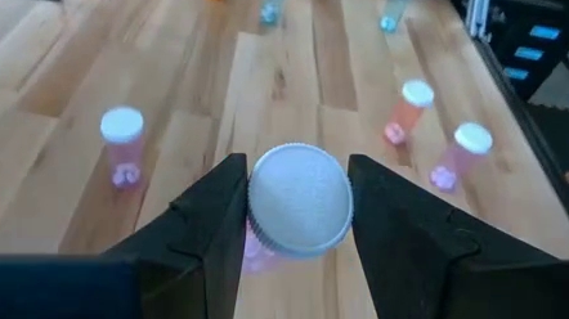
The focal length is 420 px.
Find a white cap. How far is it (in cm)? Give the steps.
Location: (300, 198)
Edges: (301, 143), (301, 256)
Span in pixels = 256 − 143 = 113 px
Physical span ≈ 2.7 cm
Distance from the camera = focal length × physical span ÷ span in pixels = 420 × 2.7 ÷ 113 = 10.0 cm
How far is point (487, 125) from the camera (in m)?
0.44
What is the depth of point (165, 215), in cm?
7.1
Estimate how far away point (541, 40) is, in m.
0.69
